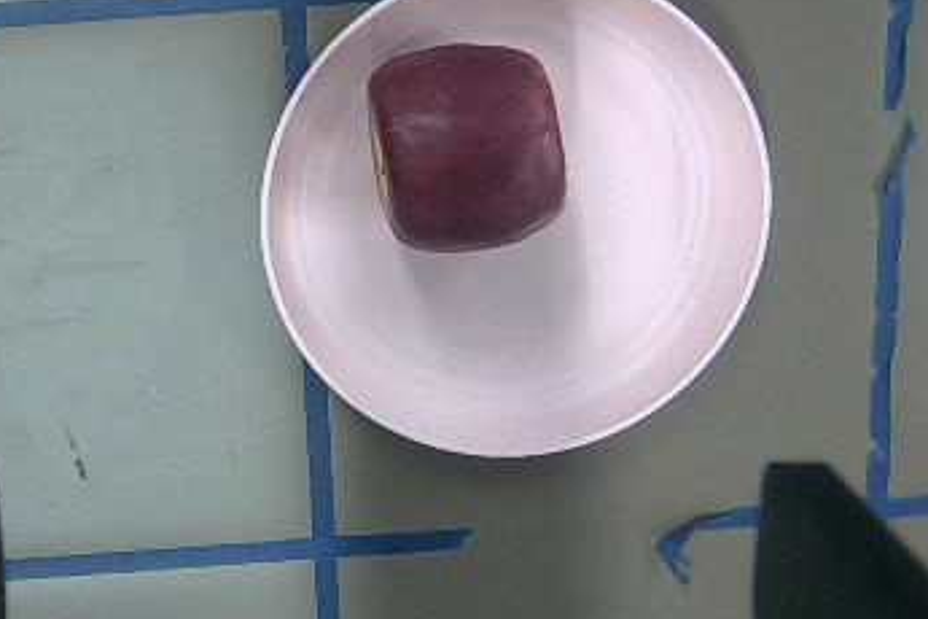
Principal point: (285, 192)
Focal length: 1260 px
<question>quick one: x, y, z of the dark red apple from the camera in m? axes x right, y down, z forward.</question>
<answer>0.063, -0.016, 0.423</answer>
